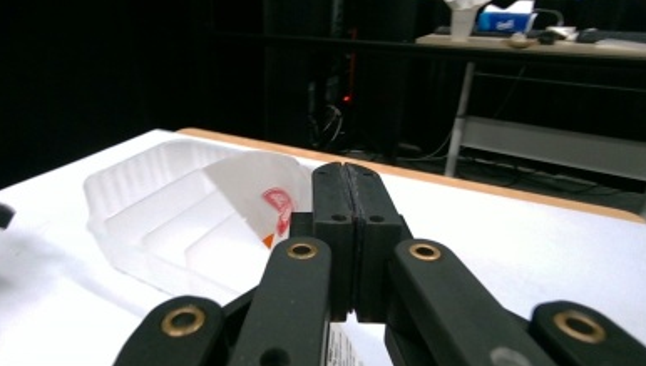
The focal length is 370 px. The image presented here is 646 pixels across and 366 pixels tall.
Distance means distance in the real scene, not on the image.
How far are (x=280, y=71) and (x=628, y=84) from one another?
1431 millimetres

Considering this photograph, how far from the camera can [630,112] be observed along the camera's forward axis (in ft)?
5.01

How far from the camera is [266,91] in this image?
1616mm

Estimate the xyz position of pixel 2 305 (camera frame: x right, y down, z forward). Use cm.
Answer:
(-28.9, 11.0, 31.6)

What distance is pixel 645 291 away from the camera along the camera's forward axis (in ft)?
1.12

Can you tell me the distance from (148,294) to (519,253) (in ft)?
1.23

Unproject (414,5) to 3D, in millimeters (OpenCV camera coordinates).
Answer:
(363, -709, 1454)

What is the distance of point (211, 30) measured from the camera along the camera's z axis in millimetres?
1450

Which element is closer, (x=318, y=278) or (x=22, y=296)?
(x=318, y=278)

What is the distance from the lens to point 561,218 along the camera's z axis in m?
0.45

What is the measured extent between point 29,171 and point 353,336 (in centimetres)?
123.3

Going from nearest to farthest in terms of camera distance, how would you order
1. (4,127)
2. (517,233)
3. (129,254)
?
(129,254) → (517,233) → (4,127)

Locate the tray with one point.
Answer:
[136, 198]

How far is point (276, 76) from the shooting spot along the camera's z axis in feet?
5.31

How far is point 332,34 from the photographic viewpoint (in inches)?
80.17

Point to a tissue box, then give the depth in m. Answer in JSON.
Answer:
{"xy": [506, 19], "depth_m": 1.271}

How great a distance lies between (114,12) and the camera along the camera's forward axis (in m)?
1.23

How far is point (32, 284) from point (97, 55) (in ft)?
3.71

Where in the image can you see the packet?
(261, 188)

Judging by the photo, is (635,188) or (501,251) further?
(635,188)
